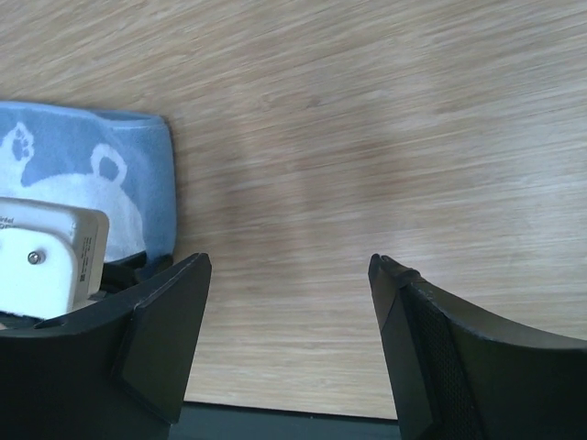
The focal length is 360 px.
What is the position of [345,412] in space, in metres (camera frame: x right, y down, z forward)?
(0.041, 0.157, 0.291)

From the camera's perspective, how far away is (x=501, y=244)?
0.220 m

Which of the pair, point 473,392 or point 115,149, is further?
point 115,149

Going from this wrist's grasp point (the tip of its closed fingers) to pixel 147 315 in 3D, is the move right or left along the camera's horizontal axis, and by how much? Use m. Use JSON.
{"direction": "left", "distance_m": 0.033}

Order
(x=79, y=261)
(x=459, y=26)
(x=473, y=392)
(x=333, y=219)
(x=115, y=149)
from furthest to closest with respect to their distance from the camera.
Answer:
(x=115, y=149), (x=333, y=219), (x=459, y=26), (x=79, y=261), (x=473, y=392)

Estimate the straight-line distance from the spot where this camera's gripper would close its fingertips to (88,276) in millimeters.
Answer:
89

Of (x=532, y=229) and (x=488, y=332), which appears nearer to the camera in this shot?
(x=488, y=332)

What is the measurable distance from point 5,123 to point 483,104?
1.296 feet

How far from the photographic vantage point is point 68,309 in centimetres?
14.6

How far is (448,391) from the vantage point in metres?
0.077

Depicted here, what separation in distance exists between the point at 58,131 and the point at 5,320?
19.9cm

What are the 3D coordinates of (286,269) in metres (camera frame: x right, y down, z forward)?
(-0.006, 0.039, 0.278)

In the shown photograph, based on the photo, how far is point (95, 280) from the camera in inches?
6.46

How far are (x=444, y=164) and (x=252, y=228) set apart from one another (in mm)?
144

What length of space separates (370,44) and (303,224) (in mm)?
126

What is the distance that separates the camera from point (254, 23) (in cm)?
24.0

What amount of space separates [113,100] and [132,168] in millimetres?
62

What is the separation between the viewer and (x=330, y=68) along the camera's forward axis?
9.07 inches

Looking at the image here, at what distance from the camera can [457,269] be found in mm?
233

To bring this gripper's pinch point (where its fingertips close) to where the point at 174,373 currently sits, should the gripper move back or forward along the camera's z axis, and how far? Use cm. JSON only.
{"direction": "back", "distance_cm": 4.1}

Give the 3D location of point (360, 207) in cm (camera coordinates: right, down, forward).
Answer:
(4.5, -0.8, 24.5)

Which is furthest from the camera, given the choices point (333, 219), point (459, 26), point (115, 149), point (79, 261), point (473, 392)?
point (115, 149)

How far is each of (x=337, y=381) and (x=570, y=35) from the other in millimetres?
271

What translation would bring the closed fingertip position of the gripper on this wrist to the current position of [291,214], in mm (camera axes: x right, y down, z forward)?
(0, -21, 116)

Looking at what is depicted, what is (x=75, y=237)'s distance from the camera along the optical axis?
14.7 cm

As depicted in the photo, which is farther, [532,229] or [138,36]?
[138,36]

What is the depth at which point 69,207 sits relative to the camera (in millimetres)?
149
